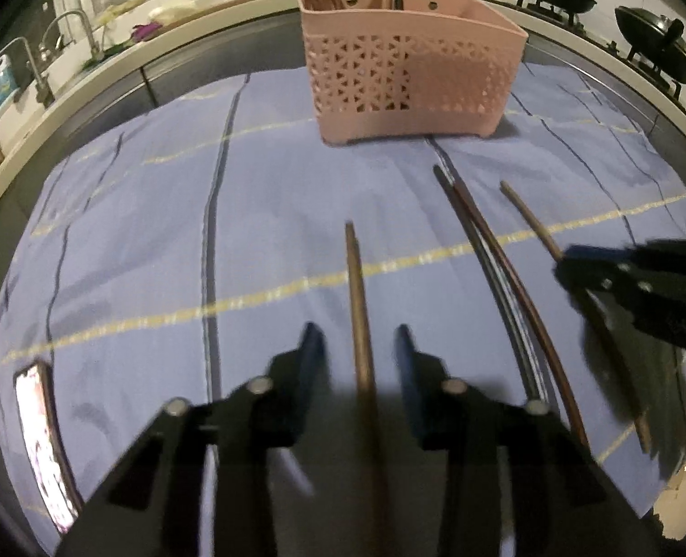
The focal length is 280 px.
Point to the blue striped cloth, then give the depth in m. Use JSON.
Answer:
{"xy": [146, 254], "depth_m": 0.148}

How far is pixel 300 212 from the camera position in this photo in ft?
0.519

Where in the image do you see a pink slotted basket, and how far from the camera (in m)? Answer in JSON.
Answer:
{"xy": [415, 81], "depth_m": 0.148}

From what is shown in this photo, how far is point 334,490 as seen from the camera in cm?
9.4

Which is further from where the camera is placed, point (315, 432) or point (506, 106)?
point (506, 106)

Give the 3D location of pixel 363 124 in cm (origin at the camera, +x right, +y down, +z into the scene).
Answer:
(1.4, -10.8, 17.6)

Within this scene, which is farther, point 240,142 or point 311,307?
point 240,142

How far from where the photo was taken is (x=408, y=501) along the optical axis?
90mm

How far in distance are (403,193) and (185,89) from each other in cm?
52.3

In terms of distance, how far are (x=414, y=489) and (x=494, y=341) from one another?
0.261 ft

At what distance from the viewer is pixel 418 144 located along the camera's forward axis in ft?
0.613

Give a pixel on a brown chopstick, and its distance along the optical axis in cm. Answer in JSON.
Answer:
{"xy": [358, 299], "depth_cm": 13.2}

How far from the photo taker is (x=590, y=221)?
0.495ft

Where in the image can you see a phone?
[42,440]

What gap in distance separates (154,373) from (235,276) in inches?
2.75

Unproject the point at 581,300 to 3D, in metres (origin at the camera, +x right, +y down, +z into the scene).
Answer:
(0.141, 0.015, 0.123)

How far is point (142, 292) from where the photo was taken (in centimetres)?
13.6

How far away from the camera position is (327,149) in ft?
0.610

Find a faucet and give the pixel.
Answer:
[88,30]

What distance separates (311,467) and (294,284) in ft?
0.284

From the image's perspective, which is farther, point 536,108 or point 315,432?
point 536,108

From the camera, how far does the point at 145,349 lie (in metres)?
0.121
